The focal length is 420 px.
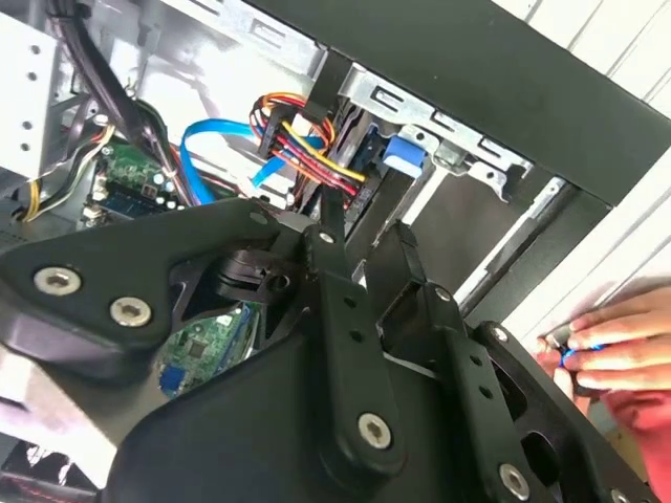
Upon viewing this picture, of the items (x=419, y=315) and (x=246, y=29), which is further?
(x=246, y=29)

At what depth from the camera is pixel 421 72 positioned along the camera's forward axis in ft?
0.47

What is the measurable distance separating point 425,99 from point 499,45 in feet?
0.10

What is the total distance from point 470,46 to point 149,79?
0.26 m

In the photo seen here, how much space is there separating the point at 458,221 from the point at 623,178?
11.0 centimetres

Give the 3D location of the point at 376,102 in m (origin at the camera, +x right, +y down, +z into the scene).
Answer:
(0.016, -0.054, 0.152)

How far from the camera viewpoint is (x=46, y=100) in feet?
0.52

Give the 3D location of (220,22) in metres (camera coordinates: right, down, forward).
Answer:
(-0.038, -0.076, 0.138)

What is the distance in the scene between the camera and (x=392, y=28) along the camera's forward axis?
0.14m

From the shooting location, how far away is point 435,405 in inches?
3.29

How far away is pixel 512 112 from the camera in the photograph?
0.15 metres

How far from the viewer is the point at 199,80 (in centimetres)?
30.8

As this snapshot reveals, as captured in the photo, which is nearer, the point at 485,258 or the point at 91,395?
the point at 91,395

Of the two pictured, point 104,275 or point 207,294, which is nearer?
point 104,275

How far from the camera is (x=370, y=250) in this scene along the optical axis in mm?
206

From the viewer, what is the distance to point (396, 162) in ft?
0.56

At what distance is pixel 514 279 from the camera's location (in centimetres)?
18.8

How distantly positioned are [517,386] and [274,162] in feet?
0.68

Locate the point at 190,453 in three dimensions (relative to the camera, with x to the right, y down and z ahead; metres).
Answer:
(-0.019, 0.027, 0.055)

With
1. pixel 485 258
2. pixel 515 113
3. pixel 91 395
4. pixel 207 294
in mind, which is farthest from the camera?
pixel 485 258

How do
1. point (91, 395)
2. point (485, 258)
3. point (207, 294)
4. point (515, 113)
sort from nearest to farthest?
1. point (91, 395)
2. point (207, 294)
3. point (515, 113)
4. point (485, 258)

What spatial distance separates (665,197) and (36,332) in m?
0.45

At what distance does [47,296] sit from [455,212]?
251 millimetres
